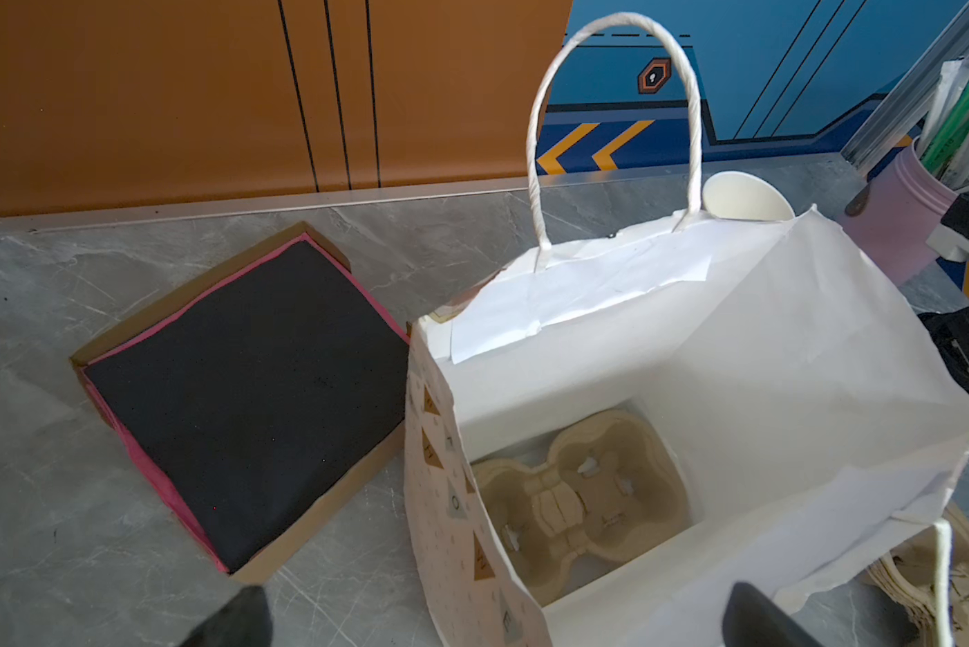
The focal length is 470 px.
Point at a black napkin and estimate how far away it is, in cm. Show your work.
Pixel: (256, 399)
Edges: (201, 298), (335, 482)
Span in pixels = √((335 − 201)² + (482 − 298)²) = 228 px
Physical span ≈ 19.1 cm
Depth = focal length × physical span ÷ span in pixels = 470 × 19.1 ÷ 228 = 39.4 cm
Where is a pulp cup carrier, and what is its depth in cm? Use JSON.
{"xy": [578, 499], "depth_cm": 36.3}
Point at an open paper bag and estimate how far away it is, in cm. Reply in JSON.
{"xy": [787, 370], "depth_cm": 26.9}
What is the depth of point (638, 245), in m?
0.209
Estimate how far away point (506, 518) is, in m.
0.361
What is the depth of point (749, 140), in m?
0.713
